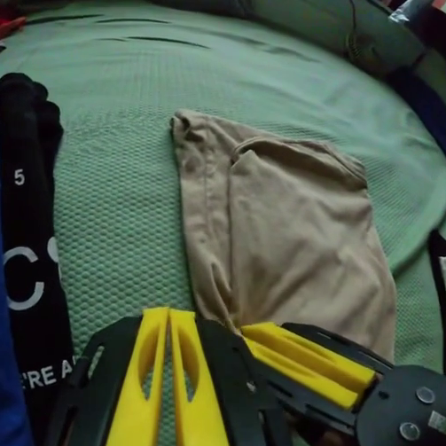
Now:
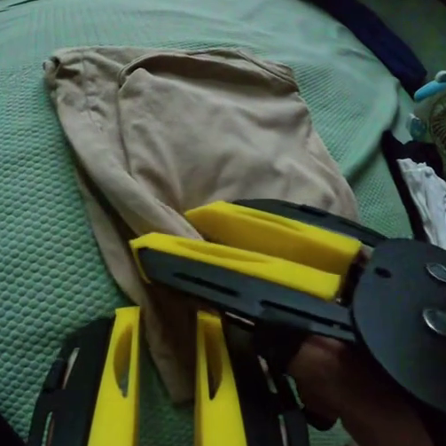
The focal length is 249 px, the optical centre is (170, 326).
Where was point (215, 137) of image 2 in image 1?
[298, 224]
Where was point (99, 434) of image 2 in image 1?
moved
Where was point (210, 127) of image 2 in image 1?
[296, 214]
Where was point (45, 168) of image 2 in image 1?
[165, 215]
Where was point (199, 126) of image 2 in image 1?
[288, 212]
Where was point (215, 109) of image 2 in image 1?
[302, 199]
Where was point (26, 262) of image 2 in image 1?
[137, 286]
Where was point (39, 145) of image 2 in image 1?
[162, 193]
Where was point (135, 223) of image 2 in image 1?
[230, 280]
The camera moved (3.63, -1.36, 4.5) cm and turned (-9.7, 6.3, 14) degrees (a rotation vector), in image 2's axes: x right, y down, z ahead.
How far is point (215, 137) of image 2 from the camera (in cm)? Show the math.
Same point in image 1: (298, 224)
Lens distortion: too large to triangulate
Depth ≈ 16.5 cm
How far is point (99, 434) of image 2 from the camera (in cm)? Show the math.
Same point in image 1: it moved, so can't triangulate
Depth ≈ 6.9 cm
